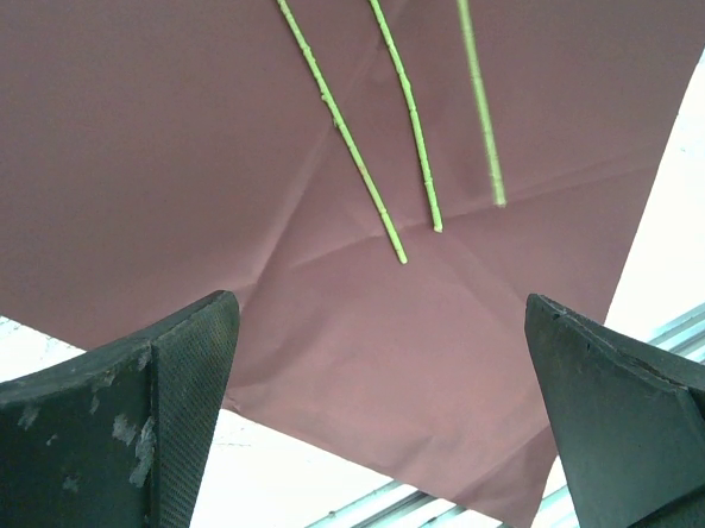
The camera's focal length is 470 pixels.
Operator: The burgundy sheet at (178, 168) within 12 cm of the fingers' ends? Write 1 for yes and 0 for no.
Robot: 0
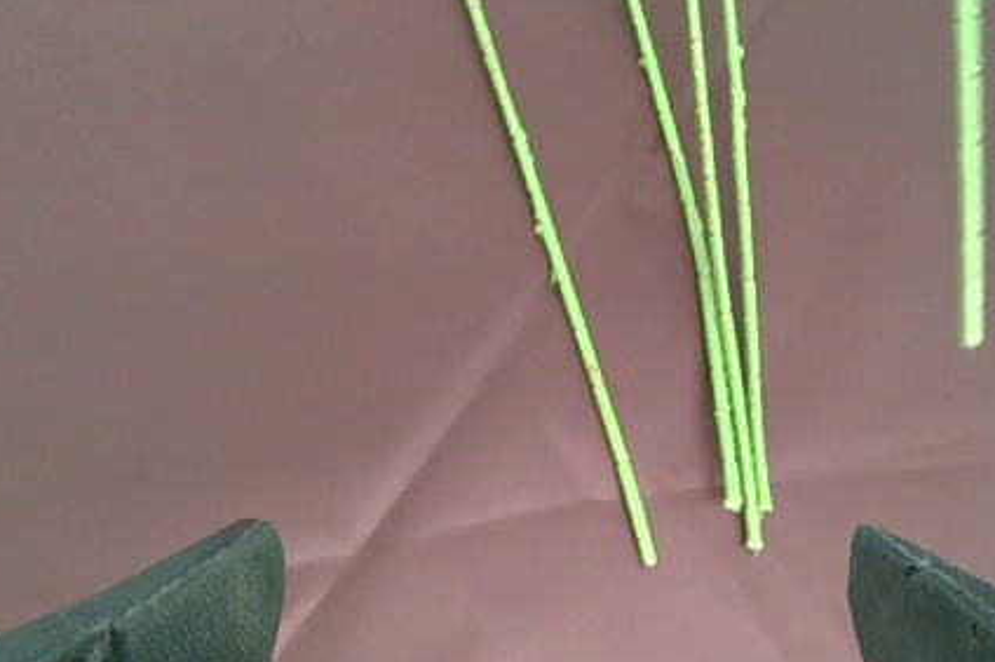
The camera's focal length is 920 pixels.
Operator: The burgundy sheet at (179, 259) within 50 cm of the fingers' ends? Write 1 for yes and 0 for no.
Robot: 1
